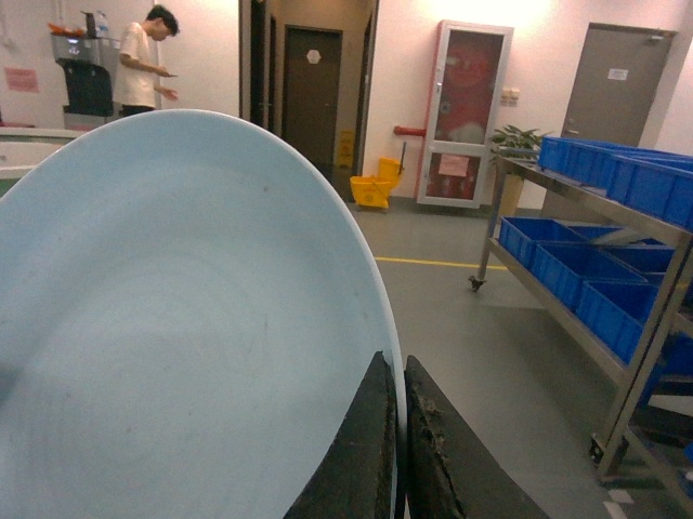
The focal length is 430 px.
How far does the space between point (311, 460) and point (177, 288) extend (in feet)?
0.23

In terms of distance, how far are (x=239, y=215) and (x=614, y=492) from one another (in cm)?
180.8

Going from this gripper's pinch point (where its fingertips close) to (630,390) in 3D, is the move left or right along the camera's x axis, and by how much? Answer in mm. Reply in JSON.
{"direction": "right", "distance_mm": 894}

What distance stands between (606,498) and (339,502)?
1.79 metres

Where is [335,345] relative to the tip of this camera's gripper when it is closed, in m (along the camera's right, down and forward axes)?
(-0.013, -0.003, 0.008)

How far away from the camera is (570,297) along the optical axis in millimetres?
1893

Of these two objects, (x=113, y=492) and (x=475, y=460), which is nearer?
(x=475, y=460)

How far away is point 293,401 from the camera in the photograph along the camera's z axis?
11.6 cm

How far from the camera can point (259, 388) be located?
0.397ft

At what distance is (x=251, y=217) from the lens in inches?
5.19

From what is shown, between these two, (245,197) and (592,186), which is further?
(592,186)

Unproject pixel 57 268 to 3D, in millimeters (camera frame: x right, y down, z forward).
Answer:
(-104, 0, 153)

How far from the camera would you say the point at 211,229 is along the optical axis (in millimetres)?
140

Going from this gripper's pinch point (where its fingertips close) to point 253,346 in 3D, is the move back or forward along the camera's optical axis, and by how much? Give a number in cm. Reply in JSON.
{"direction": "forward", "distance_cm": 2.4}

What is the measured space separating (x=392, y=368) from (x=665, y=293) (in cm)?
152.9

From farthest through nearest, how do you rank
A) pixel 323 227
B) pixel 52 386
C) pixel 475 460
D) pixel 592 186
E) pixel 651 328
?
pixel 592 186 → pixel 651 328 → pixel 52 386 → pixel 323 227 → pixel 475 460

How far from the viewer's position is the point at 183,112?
13.1 cm

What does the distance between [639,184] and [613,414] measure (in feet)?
2.65

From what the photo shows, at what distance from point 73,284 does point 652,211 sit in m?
1.70

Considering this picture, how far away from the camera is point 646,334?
1355 mm

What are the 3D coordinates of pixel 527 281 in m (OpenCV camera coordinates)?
(0.900, 0.068, 2.222)

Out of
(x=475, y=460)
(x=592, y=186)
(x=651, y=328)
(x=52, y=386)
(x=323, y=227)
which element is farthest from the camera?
(x=592, y=186)

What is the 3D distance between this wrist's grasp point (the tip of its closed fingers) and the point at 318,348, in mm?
24

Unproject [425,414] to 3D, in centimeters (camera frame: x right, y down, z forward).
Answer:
(1.3, 2.6, 7.6)

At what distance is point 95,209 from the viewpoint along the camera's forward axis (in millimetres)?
153

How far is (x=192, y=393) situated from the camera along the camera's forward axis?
126 millimetres

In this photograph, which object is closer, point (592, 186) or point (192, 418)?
point (192, 418)
